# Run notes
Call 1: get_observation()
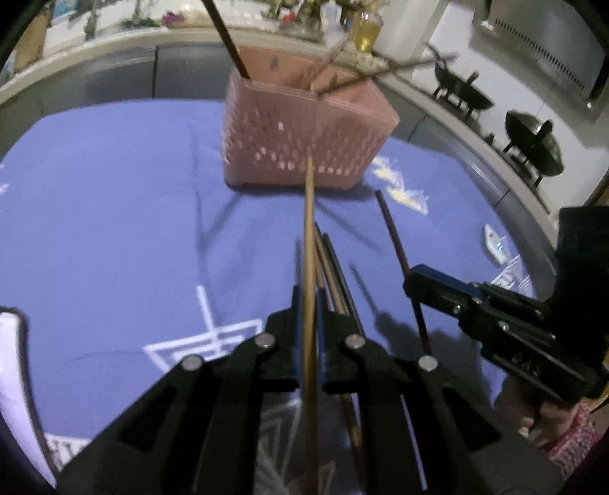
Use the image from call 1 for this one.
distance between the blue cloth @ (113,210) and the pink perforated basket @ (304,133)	7 inches.
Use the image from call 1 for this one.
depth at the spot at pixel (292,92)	6 inches.
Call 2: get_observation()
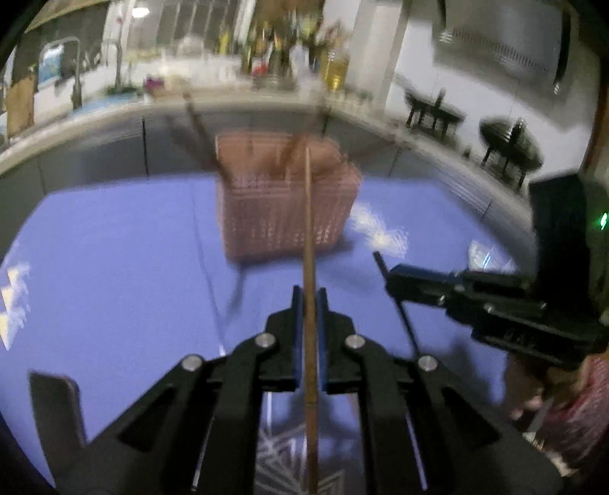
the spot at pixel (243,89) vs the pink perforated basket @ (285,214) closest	The pink perforated basket @ (285,214).
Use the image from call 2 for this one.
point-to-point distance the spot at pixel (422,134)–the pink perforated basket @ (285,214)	31 inches.
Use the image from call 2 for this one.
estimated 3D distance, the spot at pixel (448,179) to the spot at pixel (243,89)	31 inches.
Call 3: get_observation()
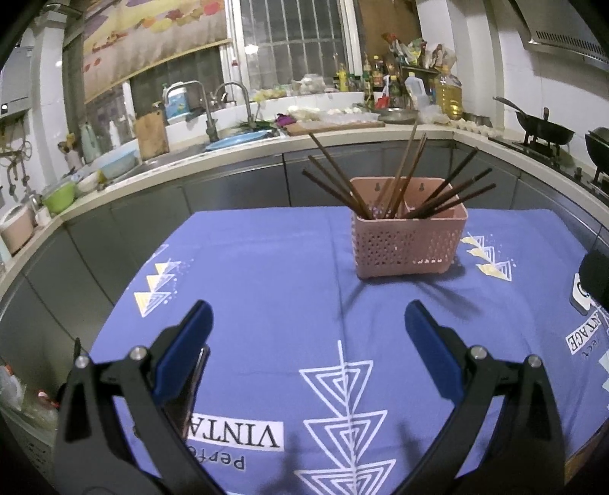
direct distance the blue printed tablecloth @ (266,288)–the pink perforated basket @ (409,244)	8 inches.
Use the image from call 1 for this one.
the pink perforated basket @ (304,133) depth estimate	7 inches.
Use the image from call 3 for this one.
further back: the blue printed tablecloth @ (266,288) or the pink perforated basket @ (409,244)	The blue printed tablecloth.
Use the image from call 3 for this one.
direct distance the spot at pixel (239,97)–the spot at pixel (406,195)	46 inches.
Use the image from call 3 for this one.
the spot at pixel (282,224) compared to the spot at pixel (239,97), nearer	The spot at pixel (282,224).
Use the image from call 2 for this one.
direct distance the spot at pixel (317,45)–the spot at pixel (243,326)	54 inches.
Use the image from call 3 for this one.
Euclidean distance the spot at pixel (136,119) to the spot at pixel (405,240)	59 inches.
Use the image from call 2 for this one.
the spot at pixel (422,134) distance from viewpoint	30 inches.
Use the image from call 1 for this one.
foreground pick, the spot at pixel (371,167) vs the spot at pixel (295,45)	The spot at pixel (371,167).
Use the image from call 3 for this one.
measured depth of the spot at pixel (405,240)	11 inches.
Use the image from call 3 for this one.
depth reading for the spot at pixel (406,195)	13 inches.
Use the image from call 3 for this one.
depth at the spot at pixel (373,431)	7 inches.
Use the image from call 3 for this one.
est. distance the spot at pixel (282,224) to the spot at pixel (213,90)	43 inches.
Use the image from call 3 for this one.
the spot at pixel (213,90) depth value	41 inches.
